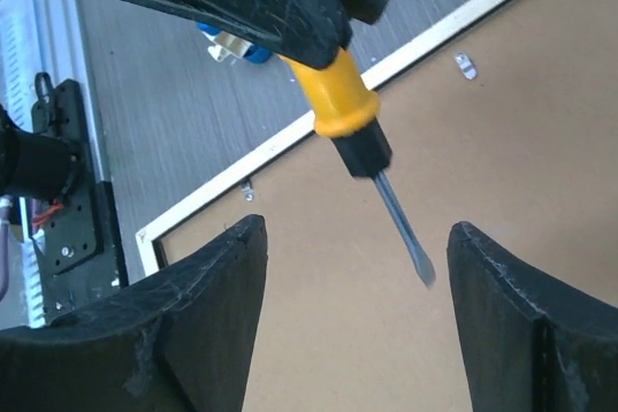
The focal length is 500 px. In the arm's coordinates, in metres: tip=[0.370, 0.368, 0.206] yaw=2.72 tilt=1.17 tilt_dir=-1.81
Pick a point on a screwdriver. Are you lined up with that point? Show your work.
Screwdriver: pixel (345, 105)
Where the gripper would land if lowered vertically: (471, 270)
Gap right in the image ≈ 0.012 m (measured in the arm's xy plane; from this camera angle, the point appears left of the landing spot)
Gap up in the image ≈ 0.026 m
Image right, in the arm's axes = (cos(yaw), sin(yaw)) = (cos(2.72), sin(2.72)) = (-0.912, 0.409)
Image up, in the arm's axes = (-sin(yaw), cos(yaw)) = (-0.409, -0.912)
Move = gap right · image right + gap up · image up = 0.012 · (-0.912, 0.409) + 0.026 · (-0.409, -0.912) = (-0.022, -0.019) m
Target = tip + move = (0.370, 0.368) + (-0.022, -0.019) = (0.348, 0.349) m
Length of the move = √((-0.022)² + (-0.019)²) = 0.029 m
Lined up (within 0.02 m)? 0.029 ≥ 0.02, so no
